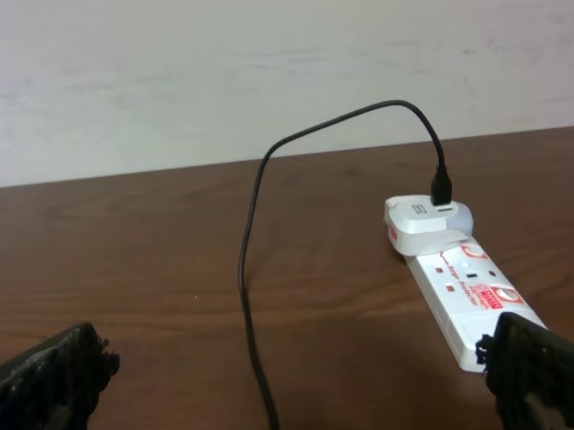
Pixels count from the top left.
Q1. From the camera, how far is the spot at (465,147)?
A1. 23.0 in

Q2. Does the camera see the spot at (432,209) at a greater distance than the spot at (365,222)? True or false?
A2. False

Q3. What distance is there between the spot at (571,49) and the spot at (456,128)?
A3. 7.4 in

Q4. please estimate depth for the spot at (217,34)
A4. 20.9 in

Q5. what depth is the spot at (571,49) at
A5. 22.2 in

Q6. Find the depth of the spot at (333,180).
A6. 21.1 in

